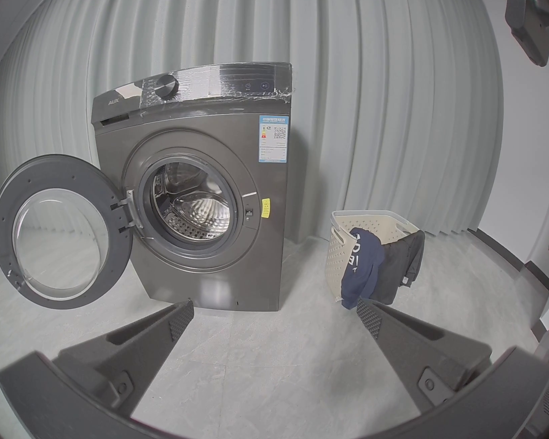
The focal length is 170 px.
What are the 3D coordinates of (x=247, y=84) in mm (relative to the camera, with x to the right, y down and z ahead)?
(-58, -299, 320)

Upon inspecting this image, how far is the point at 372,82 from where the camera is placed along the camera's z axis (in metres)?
0.741

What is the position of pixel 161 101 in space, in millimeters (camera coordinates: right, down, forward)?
(-270, -283, 319)

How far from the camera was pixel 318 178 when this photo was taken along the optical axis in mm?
1044

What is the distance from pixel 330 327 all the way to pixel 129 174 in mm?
898

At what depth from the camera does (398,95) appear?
2.530 ft

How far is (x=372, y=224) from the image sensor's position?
0.842 meters

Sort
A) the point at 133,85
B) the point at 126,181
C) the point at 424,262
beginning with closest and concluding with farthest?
the point at 133,85
the point at 126,181
the point at 424,262

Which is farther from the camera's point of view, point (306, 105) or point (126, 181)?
point (306, 105)

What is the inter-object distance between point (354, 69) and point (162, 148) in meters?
0.982

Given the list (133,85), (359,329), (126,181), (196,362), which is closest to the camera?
(133,85)

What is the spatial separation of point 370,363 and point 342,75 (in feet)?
4.338

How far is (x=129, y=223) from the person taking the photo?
17.87 inches

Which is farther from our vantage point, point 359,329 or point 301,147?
point 301,147

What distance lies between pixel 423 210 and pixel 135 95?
5.768ft

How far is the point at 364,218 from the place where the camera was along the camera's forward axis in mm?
824

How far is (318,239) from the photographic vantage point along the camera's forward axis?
1.212 metres

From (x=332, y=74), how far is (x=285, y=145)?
0.785m

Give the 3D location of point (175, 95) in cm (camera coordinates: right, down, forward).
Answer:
(-23.3, -29.1, 31.7)

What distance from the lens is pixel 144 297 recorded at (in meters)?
0.677

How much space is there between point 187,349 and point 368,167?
1.263 m

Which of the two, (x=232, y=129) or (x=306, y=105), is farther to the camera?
(x=306, y=105)

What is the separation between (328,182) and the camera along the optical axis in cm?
102.5
